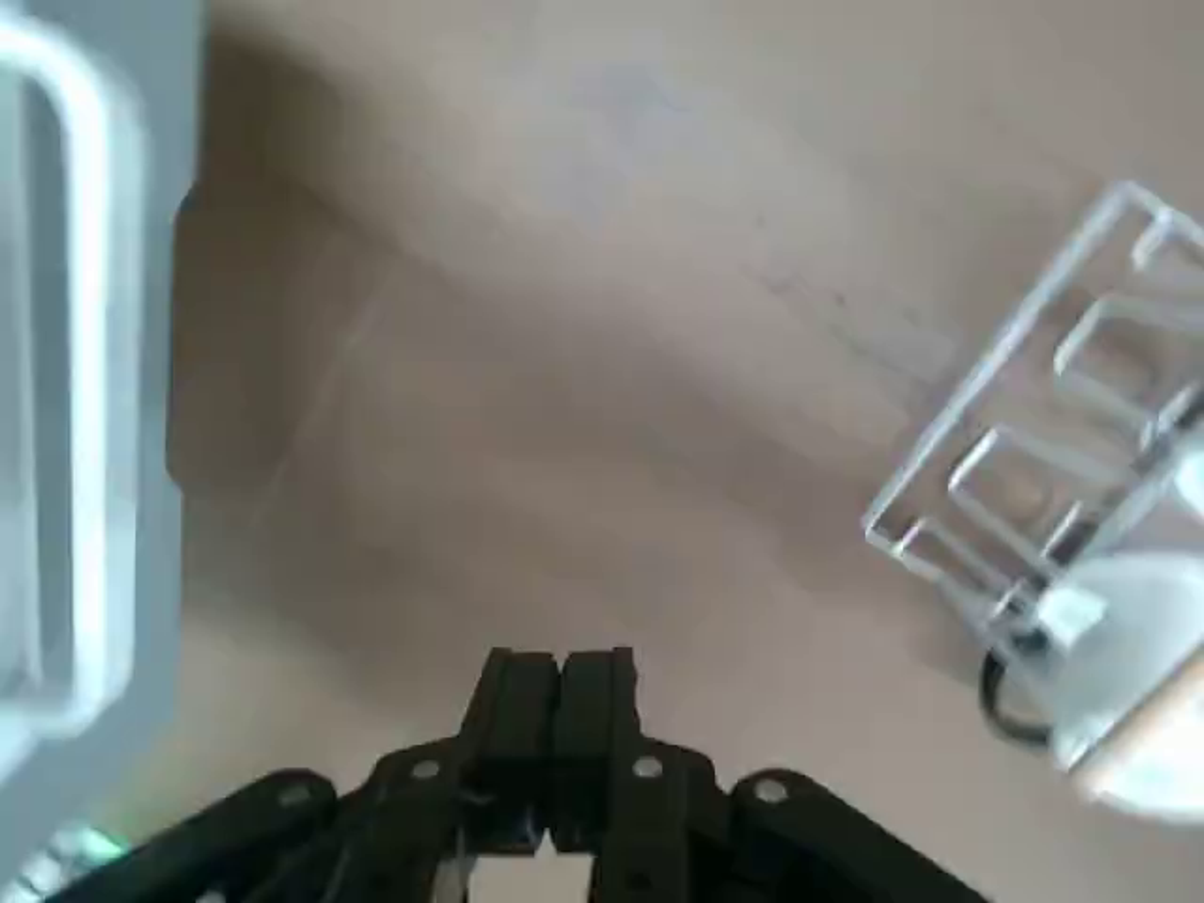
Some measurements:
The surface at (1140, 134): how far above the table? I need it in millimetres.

0 millimeters

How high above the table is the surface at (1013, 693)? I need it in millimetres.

66 millimeters

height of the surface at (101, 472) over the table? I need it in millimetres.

260 millimeters

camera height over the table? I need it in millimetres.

412 millimeters

